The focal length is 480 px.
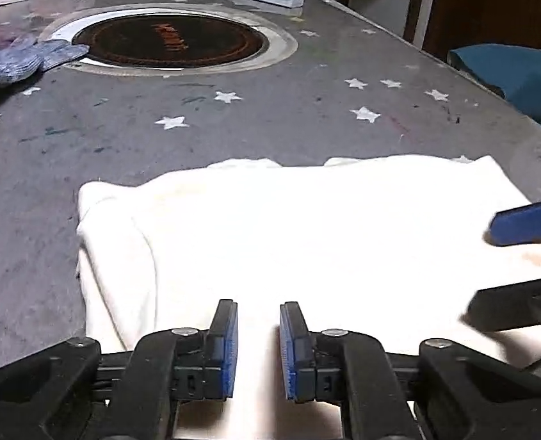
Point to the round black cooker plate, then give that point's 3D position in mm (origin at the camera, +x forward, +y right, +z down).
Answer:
(169, 41), at (523, -118, -209)

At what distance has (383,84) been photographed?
470 mm

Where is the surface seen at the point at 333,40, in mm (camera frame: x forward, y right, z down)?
(582, 82, -232)

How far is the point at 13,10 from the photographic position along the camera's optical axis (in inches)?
23.33

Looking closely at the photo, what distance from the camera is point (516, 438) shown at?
2.25 inches

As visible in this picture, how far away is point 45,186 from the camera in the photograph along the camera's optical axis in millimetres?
264

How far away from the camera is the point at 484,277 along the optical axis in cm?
22.4

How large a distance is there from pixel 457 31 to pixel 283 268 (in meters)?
2.606

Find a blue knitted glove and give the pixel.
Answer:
[0, 63]

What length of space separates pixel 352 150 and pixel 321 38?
0.303m

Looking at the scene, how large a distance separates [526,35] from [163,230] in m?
2.306

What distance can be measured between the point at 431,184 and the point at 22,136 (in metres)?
0.279

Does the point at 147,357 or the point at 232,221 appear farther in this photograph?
the point at 232,221

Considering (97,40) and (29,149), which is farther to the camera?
(97,40)

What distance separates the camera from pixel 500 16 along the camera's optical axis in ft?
6.746

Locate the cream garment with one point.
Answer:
(288, 233)

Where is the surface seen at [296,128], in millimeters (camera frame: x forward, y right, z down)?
(361, 20, -70)

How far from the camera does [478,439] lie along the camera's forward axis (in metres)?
0.059

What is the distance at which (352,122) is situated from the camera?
0.385 m

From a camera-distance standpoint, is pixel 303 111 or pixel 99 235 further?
pixel 303 111
